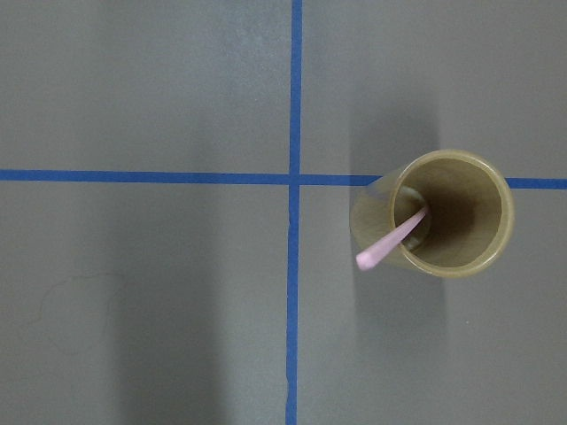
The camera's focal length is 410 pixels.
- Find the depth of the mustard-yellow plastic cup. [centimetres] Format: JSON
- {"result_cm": 34.2}
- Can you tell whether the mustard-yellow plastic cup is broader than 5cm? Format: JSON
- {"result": true}
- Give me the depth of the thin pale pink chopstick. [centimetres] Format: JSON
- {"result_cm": 22.6}
